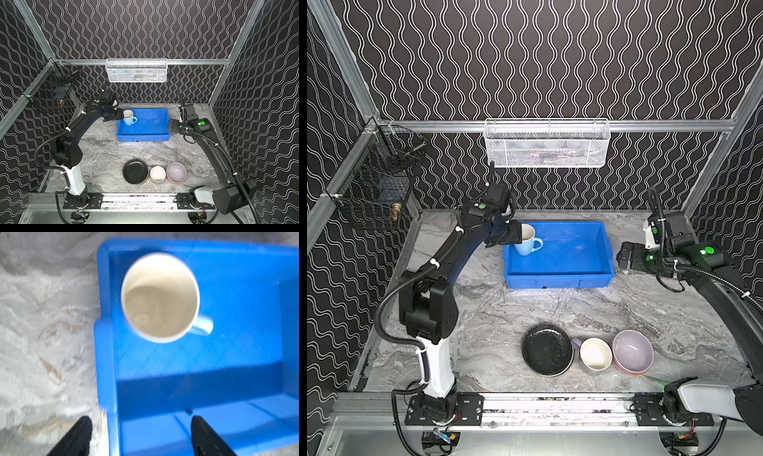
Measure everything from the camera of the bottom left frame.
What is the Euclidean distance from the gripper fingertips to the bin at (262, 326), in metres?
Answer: 0.329 metres, roughly.
